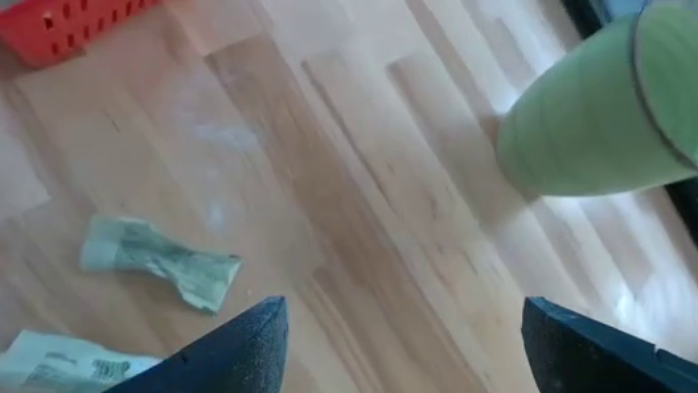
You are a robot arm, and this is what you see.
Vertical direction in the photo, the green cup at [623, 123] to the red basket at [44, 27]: up.
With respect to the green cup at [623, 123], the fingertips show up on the left side of the frame.
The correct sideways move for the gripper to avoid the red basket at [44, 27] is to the right.
